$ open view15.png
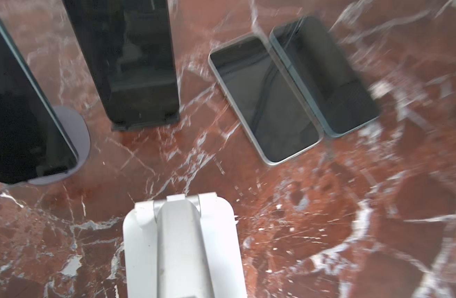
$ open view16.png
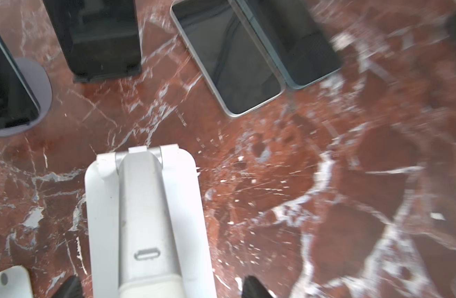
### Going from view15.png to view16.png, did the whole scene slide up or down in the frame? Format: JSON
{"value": "up"}

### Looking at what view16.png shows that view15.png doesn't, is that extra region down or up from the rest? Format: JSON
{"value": "down"}

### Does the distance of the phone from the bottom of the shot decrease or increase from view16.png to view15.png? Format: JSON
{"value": "decrease"}

